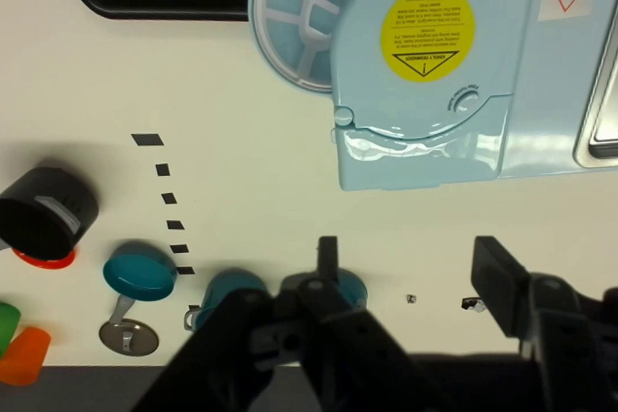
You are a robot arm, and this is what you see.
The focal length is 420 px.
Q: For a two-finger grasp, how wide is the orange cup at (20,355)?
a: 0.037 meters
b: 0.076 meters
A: b
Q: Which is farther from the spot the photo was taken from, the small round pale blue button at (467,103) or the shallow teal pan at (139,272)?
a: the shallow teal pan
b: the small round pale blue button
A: a
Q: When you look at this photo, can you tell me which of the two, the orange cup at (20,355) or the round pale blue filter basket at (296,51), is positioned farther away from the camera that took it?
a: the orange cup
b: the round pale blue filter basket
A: a
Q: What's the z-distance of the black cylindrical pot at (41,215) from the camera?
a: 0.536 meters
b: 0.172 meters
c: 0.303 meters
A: a
